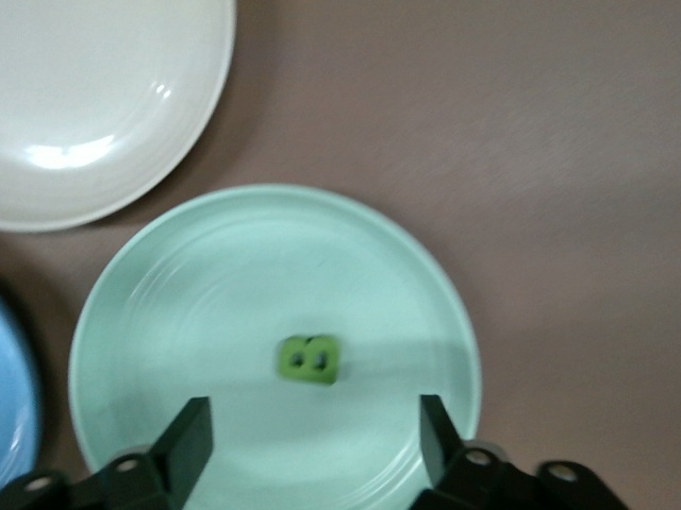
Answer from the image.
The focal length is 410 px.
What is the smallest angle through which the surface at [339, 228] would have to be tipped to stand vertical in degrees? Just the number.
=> 60
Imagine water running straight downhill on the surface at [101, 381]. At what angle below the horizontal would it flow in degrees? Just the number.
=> 27
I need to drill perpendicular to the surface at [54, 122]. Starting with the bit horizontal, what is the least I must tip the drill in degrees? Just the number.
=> 88
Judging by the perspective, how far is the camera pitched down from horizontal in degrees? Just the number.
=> 85
